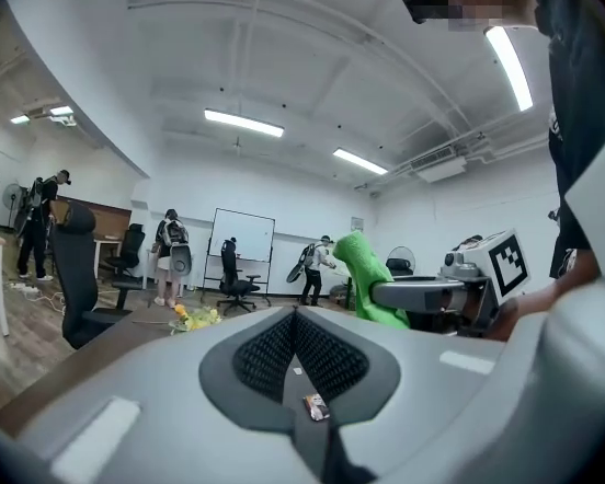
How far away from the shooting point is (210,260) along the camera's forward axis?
9.784ft

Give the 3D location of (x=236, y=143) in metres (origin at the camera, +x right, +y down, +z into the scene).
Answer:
(-1.201, -1.780, 2.560)

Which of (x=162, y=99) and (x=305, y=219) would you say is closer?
(x=162, y=99)

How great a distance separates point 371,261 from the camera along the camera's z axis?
0.181 meters

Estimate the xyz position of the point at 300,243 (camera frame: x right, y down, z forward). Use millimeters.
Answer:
(-37, 39, 3830)

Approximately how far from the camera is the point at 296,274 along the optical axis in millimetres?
3441

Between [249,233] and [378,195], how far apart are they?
12.469ft

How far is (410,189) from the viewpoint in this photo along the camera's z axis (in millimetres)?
3593

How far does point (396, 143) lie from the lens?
9.030 feet

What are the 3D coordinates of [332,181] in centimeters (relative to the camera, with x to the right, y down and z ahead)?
(80.9, -160.0, 415.2)

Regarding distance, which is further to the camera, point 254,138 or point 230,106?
point 254,138

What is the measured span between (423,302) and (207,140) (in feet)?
12.789

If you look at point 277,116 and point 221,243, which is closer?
point 277,116

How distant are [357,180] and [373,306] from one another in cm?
457.2

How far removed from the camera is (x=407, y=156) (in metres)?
3.016

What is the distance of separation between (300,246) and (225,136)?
9.587 ft

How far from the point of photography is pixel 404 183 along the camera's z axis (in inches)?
146.74

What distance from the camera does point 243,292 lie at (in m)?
2.388

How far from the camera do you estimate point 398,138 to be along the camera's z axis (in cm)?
259.2

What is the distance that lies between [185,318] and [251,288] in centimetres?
211.5

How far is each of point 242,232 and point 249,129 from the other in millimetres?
2008
